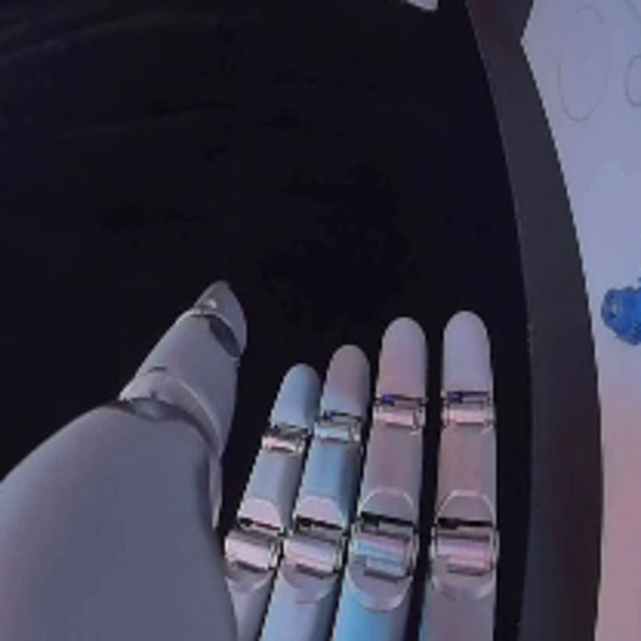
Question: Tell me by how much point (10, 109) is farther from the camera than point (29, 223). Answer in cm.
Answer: roughly 11.9 centimetres

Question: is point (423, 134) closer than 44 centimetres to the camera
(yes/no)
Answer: no

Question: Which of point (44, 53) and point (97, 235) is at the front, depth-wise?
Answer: point (97, 235)

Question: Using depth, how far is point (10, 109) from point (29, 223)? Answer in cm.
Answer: roughly 33.8 centimetres

